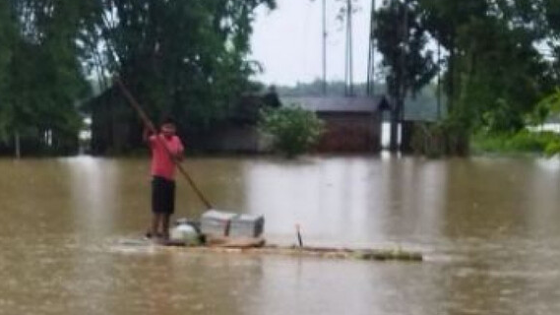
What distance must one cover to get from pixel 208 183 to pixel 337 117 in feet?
94.3

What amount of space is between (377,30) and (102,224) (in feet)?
142

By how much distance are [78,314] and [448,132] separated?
47.2 metres

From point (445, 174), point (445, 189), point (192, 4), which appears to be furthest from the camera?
point (192, 4)

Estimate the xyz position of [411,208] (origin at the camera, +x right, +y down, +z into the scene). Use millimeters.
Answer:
(2346, 904, 26493)

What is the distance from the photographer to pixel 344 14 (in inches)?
2595

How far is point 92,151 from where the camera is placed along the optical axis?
54.5 meters

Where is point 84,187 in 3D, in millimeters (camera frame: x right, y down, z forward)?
(-4174, 638, 31432)

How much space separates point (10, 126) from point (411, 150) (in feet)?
64.4

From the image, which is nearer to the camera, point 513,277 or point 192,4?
point 513,277

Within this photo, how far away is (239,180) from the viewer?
35864 millimetres

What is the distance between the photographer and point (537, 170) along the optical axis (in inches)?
1730

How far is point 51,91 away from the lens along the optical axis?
49.3 m

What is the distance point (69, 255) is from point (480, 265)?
470cm

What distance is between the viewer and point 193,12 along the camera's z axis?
5163 centimetres

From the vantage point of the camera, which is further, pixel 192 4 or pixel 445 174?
pixel 192 4

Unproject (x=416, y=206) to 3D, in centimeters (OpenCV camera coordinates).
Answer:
(249, 89, 2706)

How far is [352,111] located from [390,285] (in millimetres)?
47524

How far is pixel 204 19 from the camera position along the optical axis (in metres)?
52.1

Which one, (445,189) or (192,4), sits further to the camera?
(192,4)

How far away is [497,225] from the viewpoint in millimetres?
22732

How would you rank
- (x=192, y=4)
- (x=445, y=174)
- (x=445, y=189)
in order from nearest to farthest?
(x=445, y=189)
(x=445, y=174)
(x=192, y=4)

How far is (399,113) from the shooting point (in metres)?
63.4
